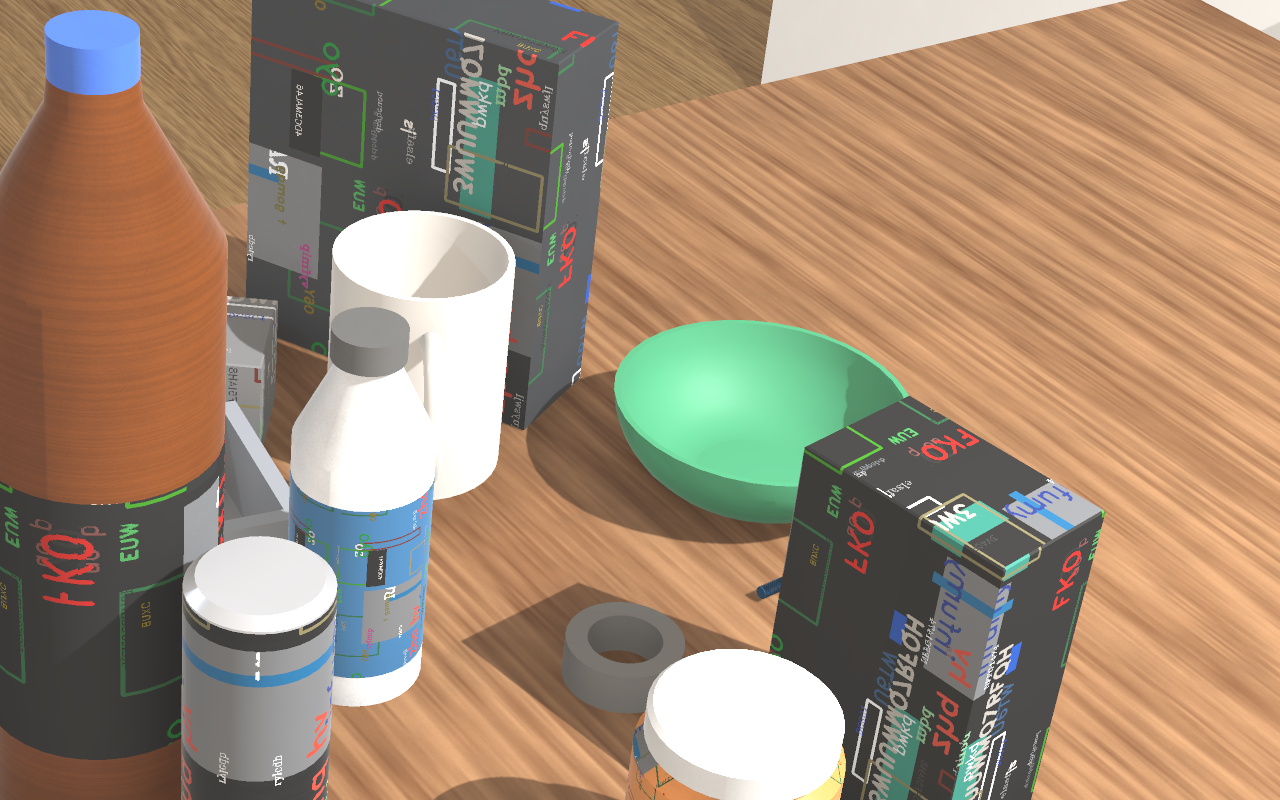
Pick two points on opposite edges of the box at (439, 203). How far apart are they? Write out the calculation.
Actual span: about 17.2 cm
Edge pixels: (248, 183), (596, 221)
Apparent span = sqrt((596 - 248)^2 + (221 - 183)^2) = 350 px
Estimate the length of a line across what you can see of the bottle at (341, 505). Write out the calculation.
Actual span: about 5.5 cm
Edge pixels: (289, 504), (431, 509)
Apparent span = sqrt((431 - 289)^2 + (509 - 504)^2) = 142 px
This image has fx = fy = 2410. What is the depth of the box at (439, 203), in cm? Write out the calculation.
Depth = focal length * actual span / apparent span = 2410 * 17.2 / 350 = 118.4 cm
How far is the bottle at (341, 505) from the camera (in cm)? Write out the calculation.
Depth = focal length * actual span / apparent span = 2410 * 5.5 / 142 = 93.3 cm
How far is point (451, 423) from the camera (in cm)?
109.0
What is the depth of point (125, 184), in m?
0.779
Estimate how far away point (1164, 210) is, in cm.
143.8
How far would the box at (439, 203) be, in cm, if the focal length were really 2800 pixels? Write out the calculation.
Depth = focal length * actual span / apparent span = 2800 * 17.2 / 350 = 137.6 cm
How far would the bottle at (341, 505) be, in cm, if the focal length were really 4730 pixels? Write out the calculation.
Depth = focal length * actual span / apparent span = 4730 * 5.5 / 142 = 183.2 cm
